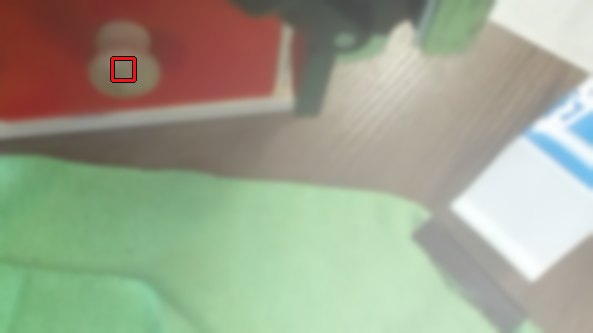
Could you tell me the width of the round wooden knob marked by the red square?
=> 0.8 in
